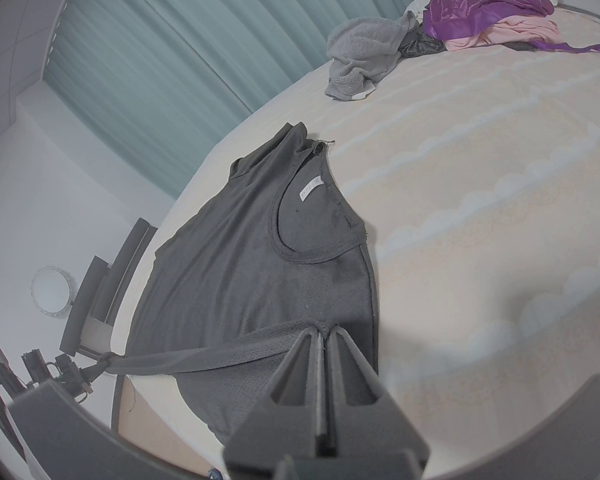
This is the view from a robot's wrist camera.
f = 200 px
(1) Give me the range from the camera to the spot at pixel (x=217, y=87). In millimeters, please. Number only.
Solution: 1228
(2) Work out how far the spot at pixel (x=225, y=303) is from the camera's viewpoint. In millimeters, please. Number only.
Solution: 191
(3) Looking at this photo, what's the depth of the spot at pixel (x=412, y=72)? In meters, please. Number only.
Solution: 0.230
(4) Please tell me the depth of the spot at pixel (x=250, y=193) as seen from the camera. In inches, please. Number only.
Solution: 10.9
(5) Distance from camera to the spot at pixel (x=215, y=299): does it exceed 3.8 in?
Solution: yes
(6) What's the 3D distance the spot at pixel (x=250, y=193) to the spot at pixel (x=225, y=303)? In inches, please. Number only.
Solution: 6.2
